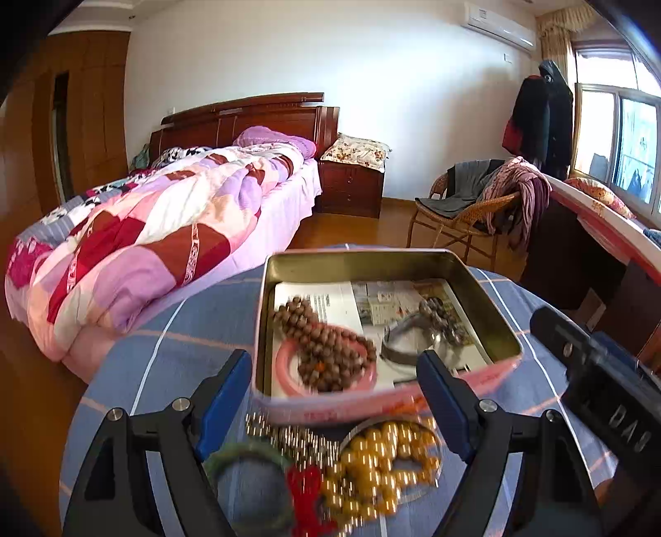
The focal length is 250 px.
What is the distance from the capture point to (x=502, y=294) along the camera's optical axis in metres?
0.270

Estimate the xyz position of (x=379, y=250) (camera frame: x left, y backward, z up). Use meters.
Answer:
(-0.046, -0.252, 0.035)

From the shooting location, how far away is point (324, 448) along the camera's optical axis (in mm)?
130

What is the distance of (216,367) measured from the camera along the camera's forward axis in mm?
182

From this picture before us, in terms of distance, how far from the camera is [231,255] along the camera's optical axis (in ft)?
2.243

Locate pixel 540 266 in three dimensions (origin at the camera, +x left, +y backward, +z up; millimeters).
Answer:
(-1270, -1177, 118)

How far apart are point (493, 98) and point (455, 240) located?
5.912 feet

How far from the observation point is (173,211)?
62.0cm

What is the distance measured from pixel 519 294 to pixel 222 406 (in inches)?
13.48

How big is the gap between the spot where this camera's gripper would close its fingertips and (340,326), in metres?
0.098

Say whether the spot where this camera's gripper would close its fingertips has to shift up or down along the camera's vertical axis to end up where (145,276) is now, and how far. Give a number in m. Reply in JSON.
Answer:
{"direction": "up", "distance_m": 0.052}

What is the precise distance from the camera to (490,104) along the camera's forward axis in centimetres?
160.1

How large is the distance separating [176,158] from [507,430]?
2.323 meters

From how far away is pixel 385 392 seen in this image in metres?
0.134

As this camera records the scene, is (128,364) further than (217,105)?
No

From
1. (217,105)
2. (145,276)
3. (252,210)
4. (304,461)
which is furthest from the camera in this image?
(217,105)

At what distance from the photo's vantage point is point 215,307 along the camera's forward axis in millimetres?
232

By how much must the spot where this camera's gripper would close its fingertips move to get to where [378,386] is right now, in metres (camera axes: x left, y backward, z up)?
(-0.034, -0.049, -0.042)

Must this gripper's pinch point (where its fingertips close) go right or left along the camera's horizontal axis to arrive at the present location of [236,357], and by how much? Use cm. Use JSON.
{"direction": "left", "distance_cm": 4.1}

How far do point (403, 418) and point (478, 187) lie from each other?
53.74 inches

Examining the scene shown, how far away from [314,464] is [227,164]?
39.97 inches

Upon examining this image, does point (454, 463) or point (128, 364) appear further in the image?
point (128, 364)

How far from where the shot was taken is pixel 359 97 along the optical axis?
1.789m

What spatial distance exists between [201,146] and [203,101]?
1.836ft

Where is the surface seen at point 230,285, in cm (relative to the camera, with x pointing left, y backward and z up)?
(11.1, -25.9, 0.0)

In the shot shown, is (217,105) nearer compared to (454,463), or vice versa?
(454,463)

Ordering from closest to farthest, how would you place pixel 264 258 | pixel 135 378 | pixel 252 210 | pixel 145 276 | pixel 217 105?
pixel 135 378 → pixel 145 276 → pixel 252 210 → pixel 264 258 → pixel 217 105
